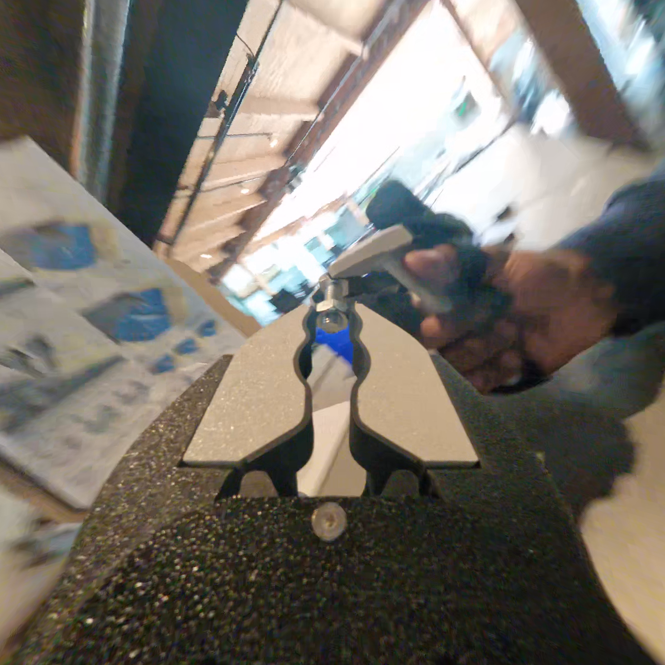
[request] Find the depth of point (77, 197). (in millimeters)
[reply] I'd estimate 417mm.
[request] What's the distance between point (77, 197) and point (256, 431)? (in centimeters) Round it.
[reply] I get 55cm.
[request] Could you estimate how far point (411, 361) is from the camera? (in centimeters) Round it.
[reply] The camera is 9cm from point (411, 361).
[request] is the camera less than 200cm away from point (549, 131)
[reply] no
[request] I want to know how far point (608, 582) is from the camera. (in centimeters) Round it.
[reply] That's 12cm.
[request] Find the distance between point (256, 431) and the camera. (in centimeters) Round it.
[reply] Around 7cm.
